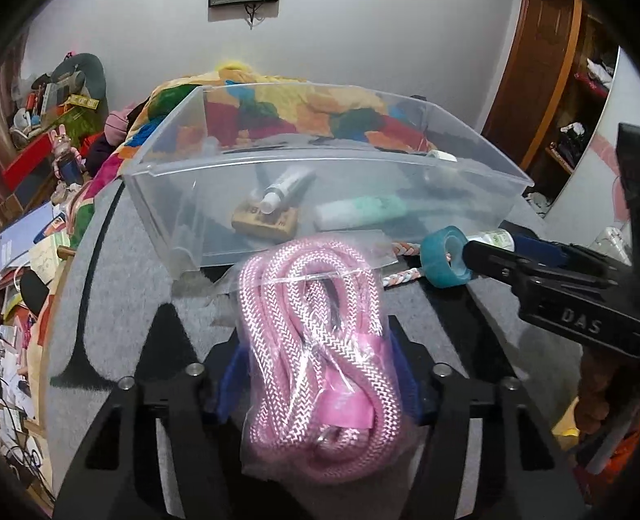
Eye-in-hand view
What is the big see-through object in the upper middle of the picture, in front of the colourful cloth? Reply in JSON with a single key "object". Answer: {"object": "clear plastic storage bin"}
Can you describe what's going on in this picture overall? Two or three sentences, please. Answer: A black robotic or hand-held gripper is in the foreground, with a bundle of pink and white braided rope in a clear plastic bag between its jaws. Behind it, a clear plastic bin with a few small items inside sits on a grey surface with black patterning. The room around it is cluttered, with a colourful blanket behind the bin, piles of belongings on the left and an open wooden cupboard on the right.
Say how far the wooden block at (267, 217) is from the point at (246, 167). Answer: ~3.1cm
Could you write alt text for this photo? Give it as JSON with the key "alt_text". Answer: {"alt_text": "A black gripper around a bagged bundle of pink and white braided rope, with a clear plastic bin behind it in a cluttered room."}
